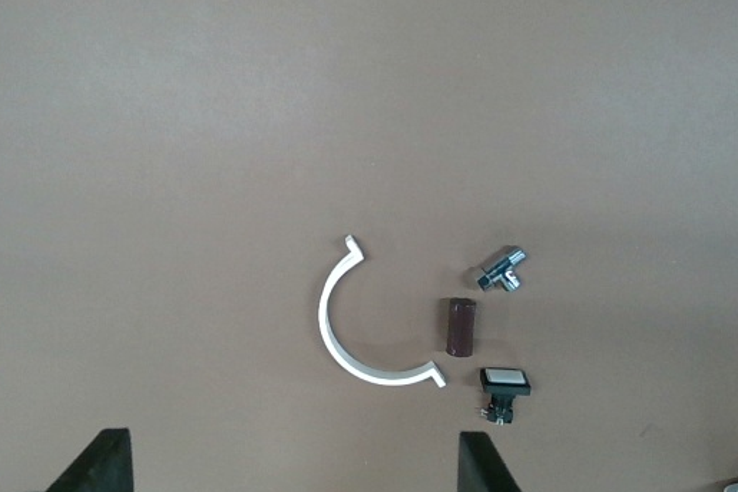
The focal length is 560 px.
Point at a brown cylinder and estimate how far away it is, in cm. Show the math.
Position in the image: (460, 333)
Endpoints: (459, 356), (463, 299)
Size in pixels = sqrt((463 - 459)**2 + (356 - 299)**2) = 57 px
Physical size ~ 6.4 cm
Distance from the camera = focal length * physical size / size in pixels = 560 * 6.4 / 57 = 62.9 cm
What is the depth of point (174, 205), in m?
0.635
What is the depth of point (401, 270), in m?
0.627
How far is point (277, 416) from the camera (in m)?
0.675
